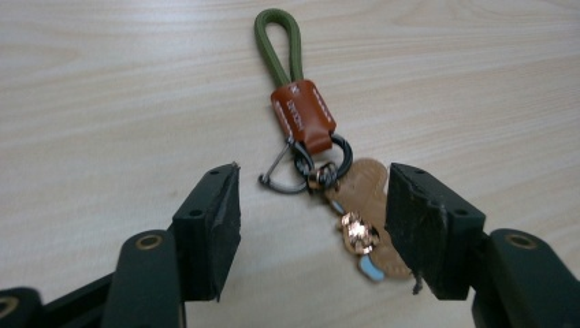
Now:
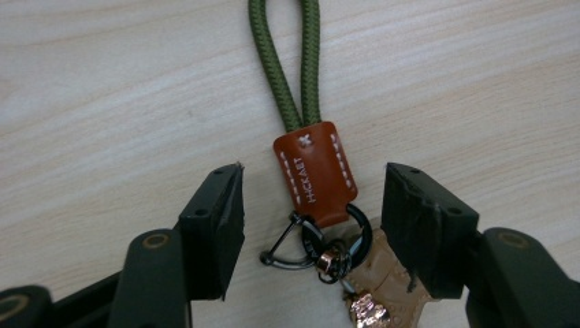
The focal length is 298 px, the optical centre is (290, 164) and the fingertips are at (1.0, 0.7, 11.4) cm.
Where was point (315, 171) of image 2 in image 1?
[303, 108]
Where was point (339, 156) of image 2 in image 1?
[320, 102]
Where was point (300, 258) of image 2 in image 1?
[294, 185]
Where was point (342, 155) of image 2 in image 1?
[322, 102]
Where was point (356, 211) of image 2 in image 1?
[338, 137]
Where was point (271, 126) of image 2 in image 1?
[268, 91]
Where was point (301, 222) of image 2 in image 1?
[293, 143]
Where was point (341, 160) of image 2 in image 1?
[322, 105]
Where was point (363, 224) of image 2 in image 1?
[344, 147]
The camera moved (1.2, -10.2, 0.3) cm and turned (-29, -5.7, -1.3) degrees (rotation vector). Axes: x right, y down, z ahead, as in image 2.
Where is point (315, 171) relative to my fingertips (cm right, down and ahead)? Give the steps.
Match in image 1: (303, 108)
Lens distortion: small
With the camera's turn undone = (303, 108) rotated by (29, 5.7, 1.3) degrees = (345, -84)
Parallax in y = -84 - 171 = -255 px
Pixels from centre = -84 - 164 = -248 px
Depth = (focal length * move down - pixels from centre * move ahead) / parallax = (298 * (-10.2) - (-248) * 0.3) / (-255) = (-3039.6 - (-74.4)) / (-255) = -2965.2 / (-255) = 11.6 cm
Right of the camera = (x - centre x) * depth / focal length = (315 - 290) * 11.6 / 298 = 1.0 cm
Down from the camera = (y - centre y) * depth / focal length = (171 - 164) * 11.6 / 298 = 0.3 cm
From the fingertips = (right, down, depth) - fingertips = (1.0, 0.3, 11.6) - (1.0, 0.7, 11.4) = (0.0, -0.4, 0.2) cm
Between the fingers? yes
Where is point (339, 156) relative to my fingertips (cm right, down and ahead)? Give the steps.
Match in image 1: (320, 102)
Lens distortion: small
With the camera's turn undone = (320, 102) rotated by (29, 5.7, 1.3) degrees = (369, -95)
Parallax in y = -95 - 156 = -251 px
Pixels from centre = -95 - 164 = -259 px
Depth = (focal length * move down - pixels from centre * move ahead) / parallax = (298 * (-10.2) - (-259) * 0.3) / (-251) = (-3039.6 - (-77.7)) / (-251) = -2961.9 / (-251) = 11.8 cm
Right of the camera = (x - centre x) * depth / focal length = (339 - 290) * 11.8 / 298 = 1.9 cm
Down from the camera = (y - centre y) * depth / focal length = (156 - 164) * 11.8 / 298 = -0.3 cm
From the fingertips = (right, down, depth) - fingertips = (1.9, -0.3, 11.8) - (1.0, 0.7, 11.4) = (0.9, -1.0, 0.4) cm
Between the fingers? maybe
